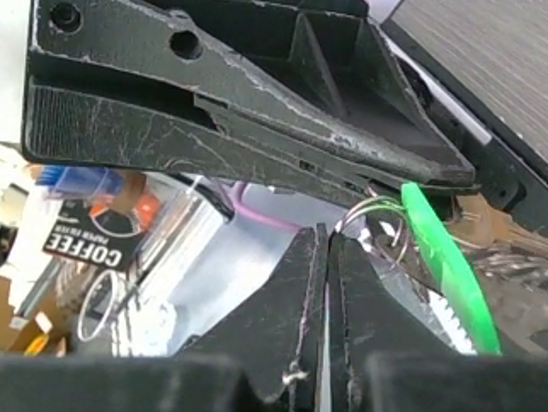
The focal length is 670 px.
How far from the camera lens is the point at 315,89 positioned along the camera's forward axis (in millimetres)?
189

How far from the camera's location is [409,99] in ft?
0.602

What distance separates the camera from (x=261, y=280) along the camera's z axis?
737mm

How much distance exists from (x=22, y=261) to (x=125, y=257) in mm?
381

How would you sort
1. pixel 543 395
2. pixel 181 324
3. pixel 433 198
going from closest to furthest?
pixel 543 395 < pixel 433 198 < pixel 181 324

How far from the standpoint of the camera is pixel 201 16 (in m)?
0.193

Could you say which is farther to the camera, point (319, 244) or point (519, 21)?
point (519, 21)

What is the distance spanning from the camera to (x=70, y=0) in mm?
173

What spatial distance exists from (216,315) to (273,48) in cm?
61.4

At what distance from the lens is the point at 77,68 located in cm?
18.6

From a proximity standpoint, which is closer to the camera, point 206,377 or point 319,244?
point 206,377

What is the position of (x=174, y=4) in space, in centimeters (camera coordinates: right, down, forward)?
(-2.8, -5.7, 18.9)

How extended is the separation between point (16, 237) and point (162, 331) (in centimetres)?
70.5

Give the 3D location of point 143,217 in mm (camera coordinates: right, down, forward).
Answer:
(-197, 16, 1051)

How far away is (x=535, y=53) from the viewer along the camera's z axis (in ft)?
1.739

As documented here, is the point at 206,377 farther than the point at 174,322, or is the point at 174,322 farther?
the point at 174,322

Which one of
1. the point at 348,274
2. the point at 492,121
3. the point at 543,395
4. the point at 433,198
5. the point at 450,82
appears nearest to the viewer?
the point at 543,395

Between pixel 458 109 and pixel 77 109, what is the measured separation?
1.476ft

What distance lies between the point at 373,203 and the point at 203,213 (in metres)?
0.785

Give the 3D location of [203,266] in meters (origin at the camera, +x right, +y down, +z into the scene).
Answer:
(-0.088, 0.076, 0.870)

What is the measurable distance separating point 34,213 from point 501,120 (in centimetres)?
71.7

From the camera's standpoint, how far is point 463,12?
2.080 ft

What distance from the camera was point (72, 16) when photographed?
0.179 m
